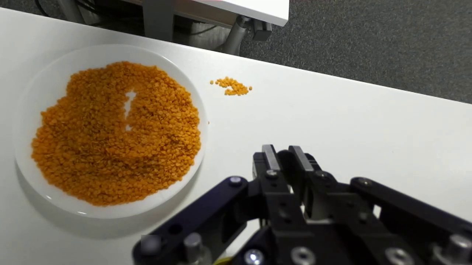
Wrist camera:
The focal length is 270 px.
How broad is the food seen at (110, 163) (centimeters)?
14.5 cm
